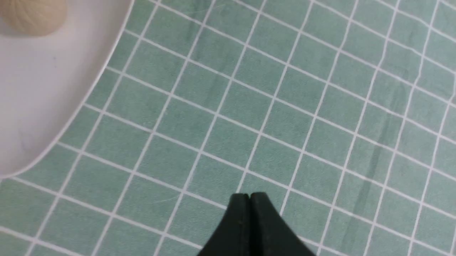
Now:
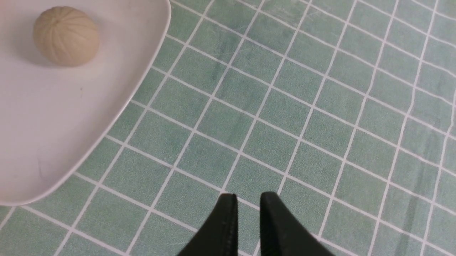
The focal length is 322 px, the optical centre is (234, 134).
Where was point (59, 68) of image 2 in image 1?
[27, 37]
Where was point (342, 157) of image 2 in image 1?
[313, 113]
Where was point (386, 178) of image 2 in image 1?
[353, 131]
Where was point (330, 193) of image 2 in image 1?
[300, 148]
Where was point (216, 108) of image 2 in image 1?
[192, 71]
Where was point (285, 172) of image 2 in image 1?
[259, 131]
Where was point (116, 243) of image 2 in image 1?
[102, 205]
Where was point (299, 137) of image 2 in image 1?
[273, 96]
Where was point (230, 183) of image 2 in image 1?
[208, 144]
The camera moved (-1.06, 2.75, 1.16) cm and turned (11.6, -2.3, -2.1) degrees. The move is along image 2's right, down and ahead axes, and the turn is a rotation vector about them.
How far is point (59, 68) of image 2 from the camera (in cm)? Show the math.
In image 1: (27, 37)
Lens distortion: small
Without the rotation = (27, 37) rotated by (-11.6, 2.3, 2.1) degrees = (55, 100)
Shift in y = 100 − 68 = 32 px
Pixels from centre = 100 − 134 = -34 px
Depth = (focal length × move down − pixels from centre × move ahead) / shift = (322 × 2.75 − (-34) × 1.16) / 32 = (885.5 − (-39.44)) / 32 = 924.94 / 32 = 28.9 cm
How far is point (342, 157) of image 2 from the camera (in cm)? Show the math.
In image 1: (313, 113)
Lens distortion: small
Without the rotation = (313, 113) rotated by (-11.6, 2.3, 2.1) degrees = (327, 182)
Shift in y = 182 − 157 = 25 px
Pixels from centre = 182 − 134 = 48 px
Depth = (focal length × move down − pixels from centre × move ahead) / shift = (322 × 2.75 − 48 × 1.16) / 25 = (885.5 − 55.68) / 25 = 829.82 / 25 = 33.2 cm
